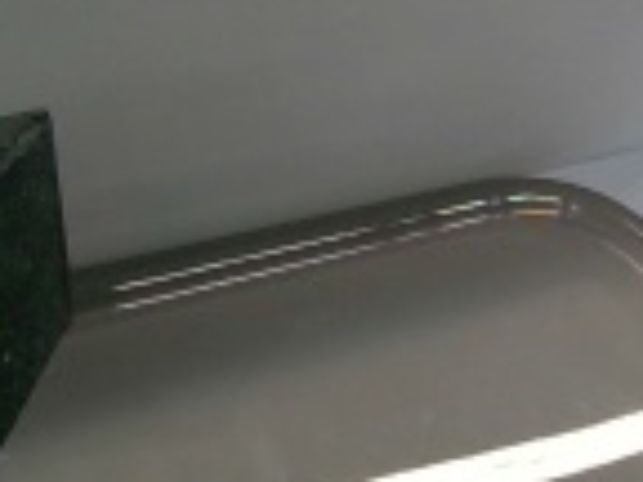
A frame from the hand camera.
Query: Judging from the image, how far is the grey divided tray at <109, 33> from the steel tray at <377, 417>?
a. 2.2 centimeters
b. 7.9 centimeters
c. 4.2 centimeters
Result: b.
Query: Checking: how far is pixel <122, 162> from my camera right now?
a. 15.1 centimeters
b. 30.4 centimeters
c. 10.7 centimeters
d. 21.4 centimeters
Result: a.
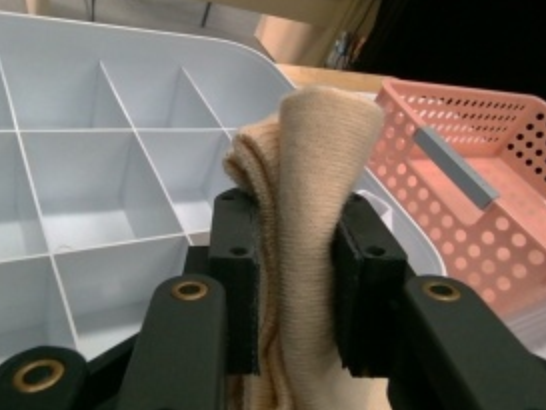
Query: Judging from the image, how far is pixel <439, 269> from the beige sock at <315, 279>?
a. 17.3 centimeters
b. 31.7 centimeters
Result: a.
Query: Checking: how far is pixel <531, 109> from my camera right now?
a. 212.7 centimeters
b. 27.9 centimeters
c. 54.9 centimeters
d. 108.1 centimeters
Result: c.
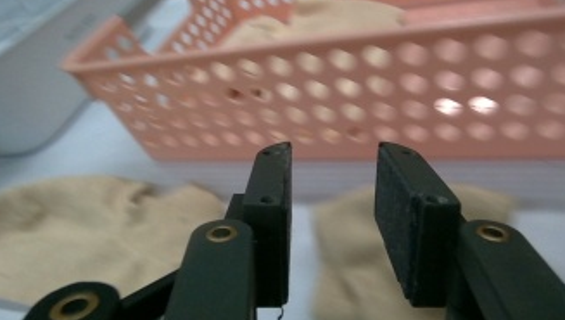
Query: Judging from the image, how far is pixel <80, 189> from the crumpled sock at <372, 277>?
a. 18.5 centimeters
b. 35.8 centimeters
Result: a.
Query: Checking: how far is the crumpled sock at <372, 277> from my camera right now?
a. 13.8 centimeters
b. 34.1 centimeters
c. 21.7 centimeters
d. 53.5 centimeters
Result: a.
